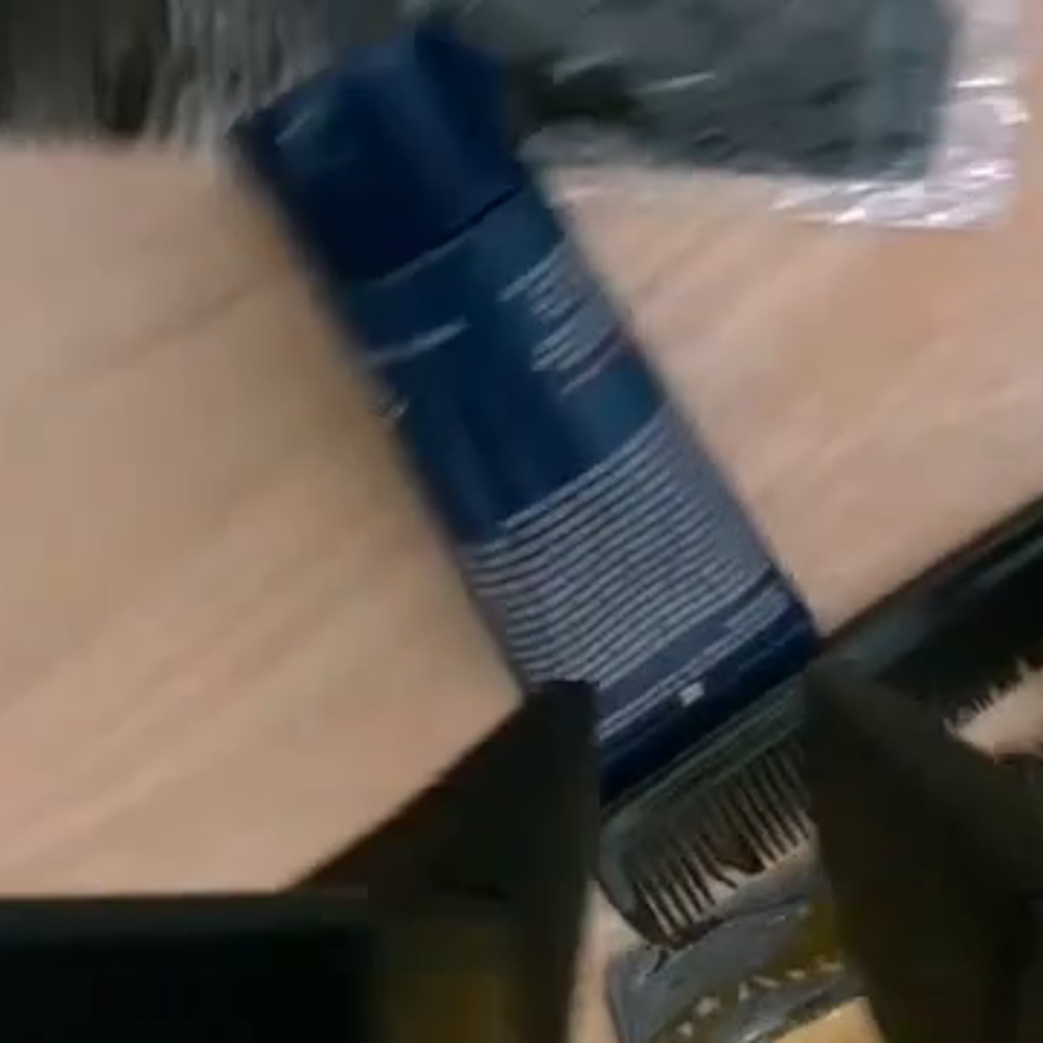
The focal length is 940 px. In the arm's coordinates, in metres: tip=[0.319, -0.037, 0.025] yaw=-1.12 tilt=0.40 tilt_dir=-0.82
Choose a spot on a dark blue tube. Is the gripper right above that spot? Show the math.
Dark blue tube: pixel (546, 511)
Spot straight below the gripper: (596, 614)
Error right in the image ≈ -0.012 m
Error up in the image ≈ 0.020 m
Image right, in the arm's axes = (cos(yaw), sin(yaw)) = (cos(-1.12), sin(-1.12)) = (0.436, -0.900)
Image up, in the arm's axes = (-sin(yaw), cos(yaw)) = (0.900, 0.436)
Move = error right * image right + error up * image up = -0.012 * (0.436, -0.900) + 0.020 * (0.900, 0.436) = (0.013, 0.020) m
Goal = tip + move = (0.319, -0.037) + (0.013, 0.020) = (0.332, -0.017) m
Distance to move = sqrt(0.013^2 + 0.020^2) = 0.024 m
Lined up (within 0.02 m)? 0.024 >= 0.02, so no
